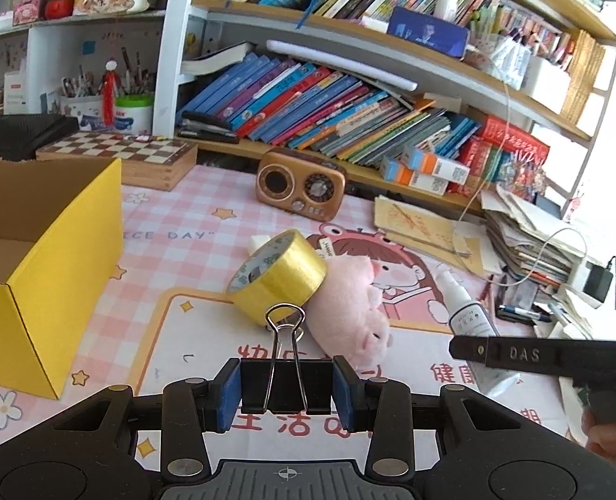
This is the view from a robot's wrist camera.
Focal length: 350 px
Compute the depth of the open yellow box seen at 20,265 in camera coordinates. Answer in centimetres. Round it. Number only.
16

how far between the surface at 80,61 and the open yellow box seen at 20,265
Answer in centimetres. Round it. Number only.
95

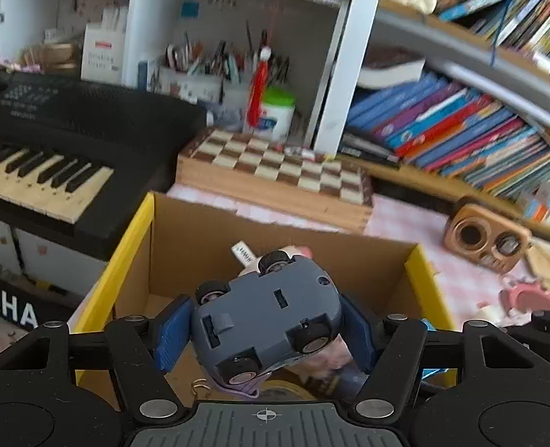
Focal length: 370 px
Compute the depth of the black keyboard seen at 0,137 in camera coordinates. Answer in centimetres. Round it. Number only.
48

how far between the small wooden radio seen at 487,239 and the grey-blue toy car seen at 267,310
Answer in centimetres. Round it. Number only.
49

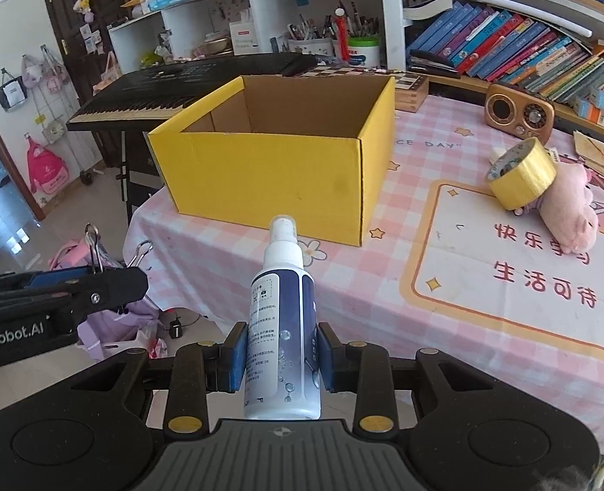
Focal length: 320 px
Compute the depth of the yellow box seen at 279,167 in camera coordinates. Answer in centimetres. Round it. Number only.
29

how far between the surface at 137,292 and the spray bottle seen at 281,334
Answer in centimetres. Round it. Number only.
9

